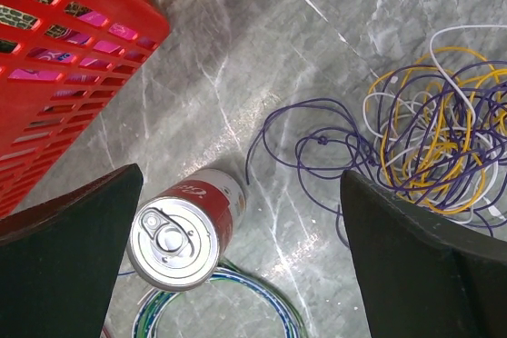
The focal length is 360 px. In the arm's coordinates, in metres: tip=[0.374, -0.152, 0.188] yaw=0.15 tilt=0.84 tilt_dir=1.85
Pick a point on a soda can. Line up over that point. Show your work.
Soda can: at (183, 230)
Spot straight below the gripper: (276, 143)
Error right in the picture ≈ -0.053 m
Error up in the picture ≈ -0.053 m
Picture right, in the arm's axes = (cos(yaw), sin(yaw)) = (cos(0.15), sin(0.15)) = (0.989, 0.149)
Picture up, in the arm's axes = (-sin(yaw), cos(yaw)) = (-0.149, 0.989)
Move = error right * picture right + error up * picture up = -0.053 * (0.989, 0.149) + (-0.053) * (-0.149, 0.989) = (-0.045, -0.060) m
New position = tip + move = (0.374, -0.152) + (-0.045, -0.060) = (0.329, -0.212) m
Distance to move = sqrt((-0.045)^2 + (-0.060)^2) = 0.075 m
Lined up already (within 0.02 m)? 0.075 >= 0.02, so no
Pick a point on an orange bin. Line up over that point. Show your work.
Orange bin: at (37, 85)
Spot straight below the gripper: (276, 143)
Error right in the picture ≈ -0.128 m
Error up in the picture ≈ 0.042 m
Picture right, in the arm's axes = (cos(yaw), sin(yaw)) = (cos(0.15), sin(0.15)) = (0.989, 0.149)
Picture up, in the arm's axes = (-sin(yaw), cos(yaw)) = (-0.149, 0.989)
Move = error right * picture right + error up * picture up = -0.128 * (0.989, 0.149) + 0.042 * (-0.149, 0.989) = (-0.133, 0.022) m
New position = tip + move = (0.374, -0.152) + (-0.133, 0.022) = (0.241, -0.130) m
Distance to move = sqrt((-0.133)^2 + 0.022^2) = 0.135 m
Lined up already (within 0.02 m)? 0.135 >= 0.02, so no
